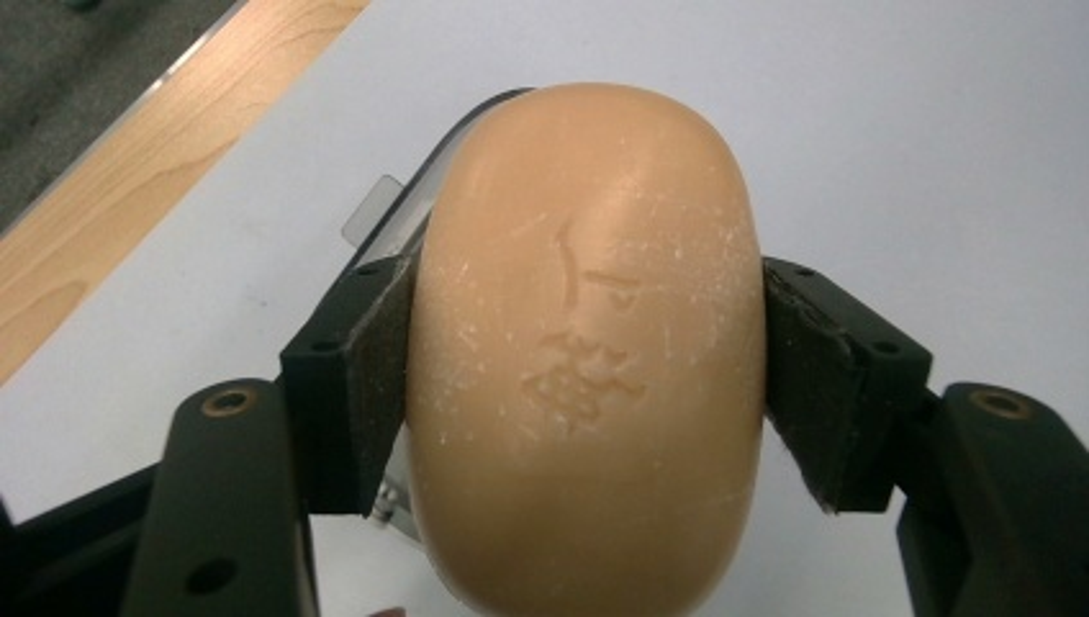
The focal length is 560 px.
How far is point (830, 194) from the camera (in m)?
0.206
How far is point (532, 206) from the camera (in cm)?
8.9
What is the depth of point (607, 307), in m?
0.081
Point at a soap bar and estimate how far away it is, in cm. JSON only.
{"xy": [584, 412], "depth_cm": 7.9}
